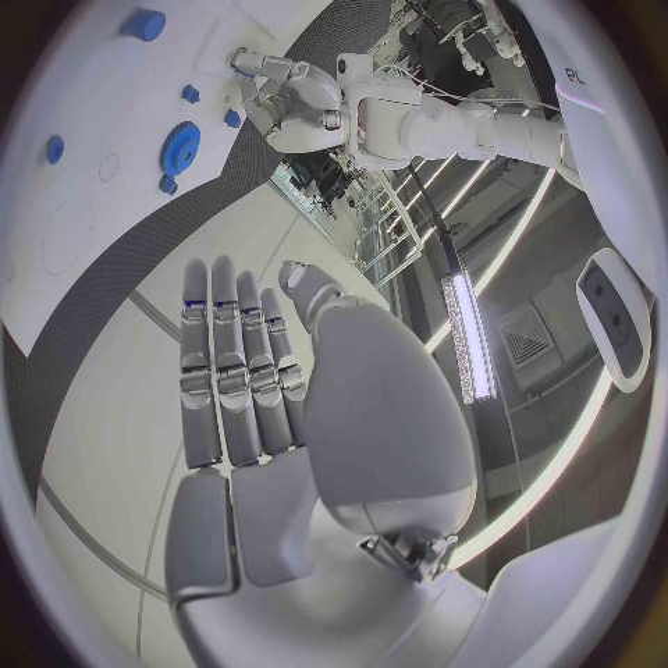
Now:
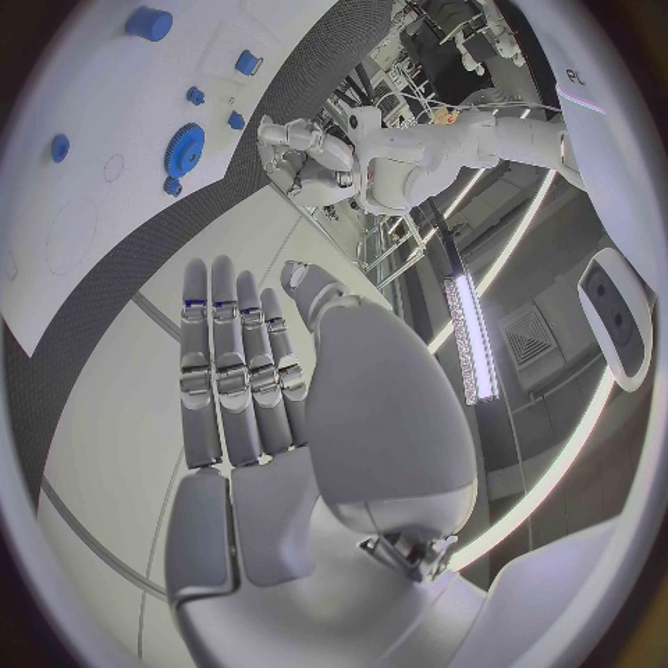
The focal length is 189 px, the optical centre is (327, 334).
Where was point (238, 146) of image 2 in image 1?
[235, 144]
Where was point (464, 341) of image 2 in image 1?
[461, 340]
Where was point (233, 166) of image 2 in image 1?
[229, 164]
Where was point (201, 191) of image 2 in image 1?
[197, 189]
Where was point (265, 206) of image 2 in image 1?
[262, 204]
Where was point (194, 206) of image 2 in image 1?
[190, 205]
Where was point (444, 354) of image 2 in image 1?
[441, 353]
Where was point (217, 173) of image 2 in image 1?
[214, 171]
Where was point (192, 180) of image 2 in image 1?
[188, 178]
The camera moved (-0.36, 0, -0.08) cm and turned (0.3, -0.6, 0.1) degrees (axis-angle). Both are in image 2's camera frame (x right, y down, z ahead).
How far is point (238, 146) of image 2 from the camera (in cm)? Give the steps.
Match in image 1: (235, 144)
Lens distortion: too large to triangulate
Depth ≈ 26.4 cm
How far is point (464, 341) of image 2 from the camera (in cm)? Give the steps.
Match in image 1: (461, 340)
Lens distortion: too large to triangulate
Depth ≈ 55.6 cm
